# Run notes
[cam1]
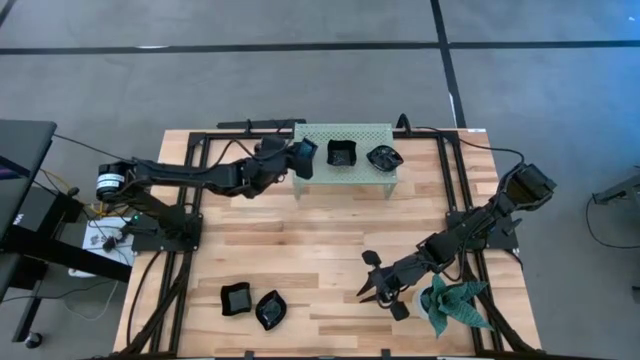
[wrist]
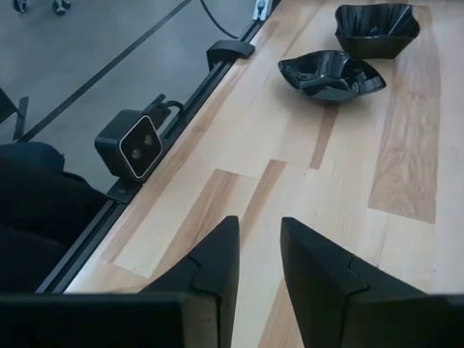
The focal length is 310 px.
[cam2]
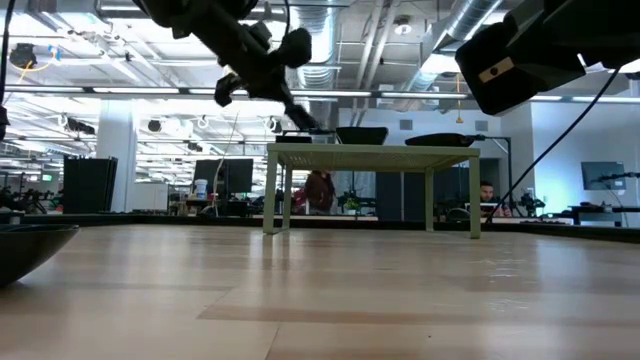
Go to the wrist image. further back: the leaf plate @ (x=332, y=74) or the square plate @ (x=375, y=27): the square plate
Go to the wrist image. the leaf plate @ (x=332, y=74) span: 97 mm
